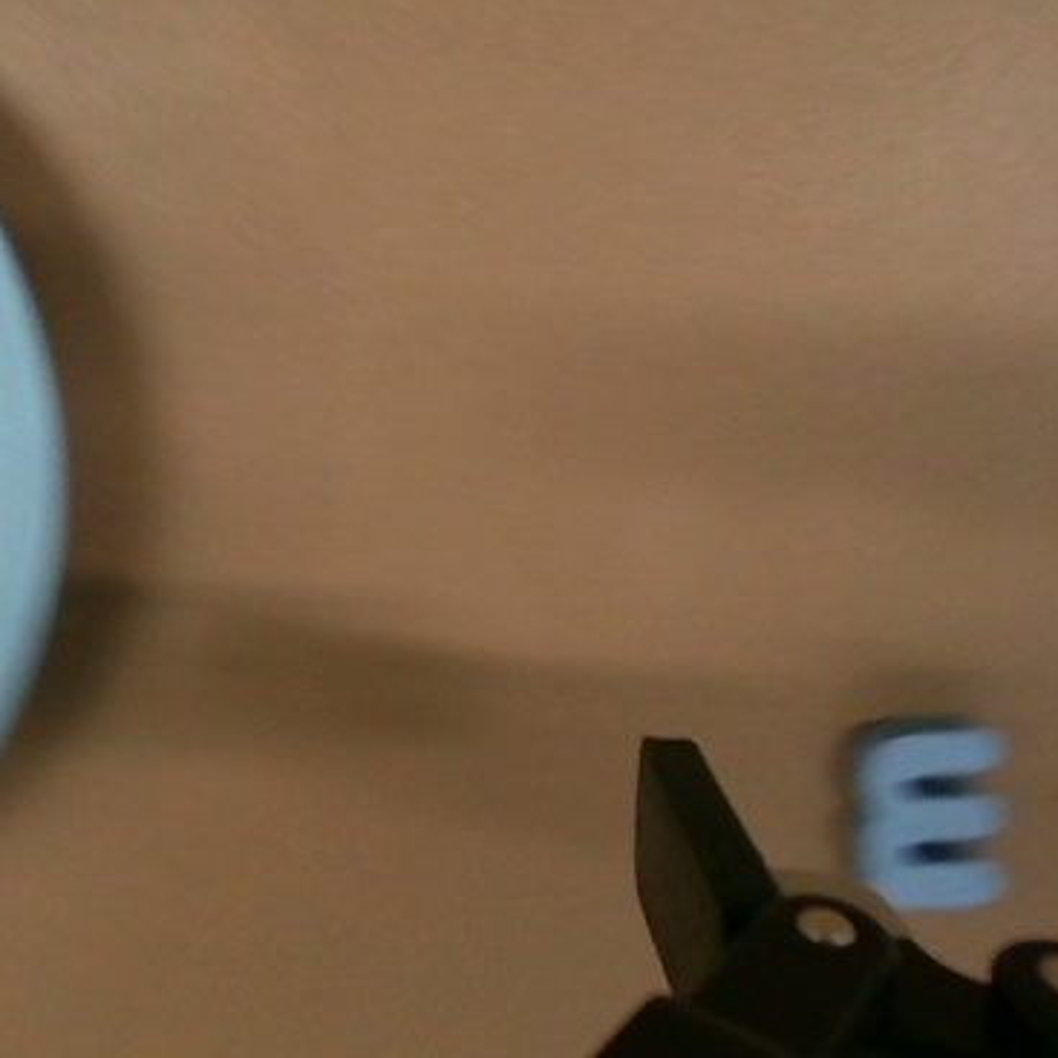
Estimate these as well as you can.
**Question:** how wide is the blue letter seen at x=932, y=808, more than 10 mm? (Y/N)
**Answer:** Y

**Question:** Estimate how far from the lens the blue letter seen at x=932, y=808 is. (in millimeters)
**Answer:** approximately 215 mm

